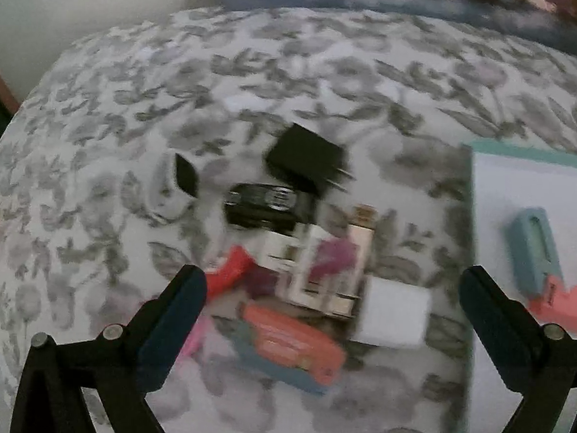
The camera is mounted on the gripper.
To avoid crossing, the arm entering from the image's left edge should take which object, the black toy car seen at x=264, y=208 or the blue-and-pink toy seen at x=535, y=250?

The black toy car

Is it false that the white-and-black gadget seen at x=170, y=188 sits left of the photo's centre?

No

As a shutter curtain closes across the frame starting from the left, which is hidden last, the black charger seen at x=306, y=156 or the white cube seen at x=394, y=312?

The white cube

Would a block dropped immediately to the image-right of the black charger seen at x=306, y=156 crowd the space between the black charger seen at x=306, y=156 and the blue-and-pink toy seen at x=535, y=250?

Yes

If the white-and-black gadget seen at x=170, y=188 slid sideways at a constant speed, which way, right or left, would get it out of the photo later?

Right

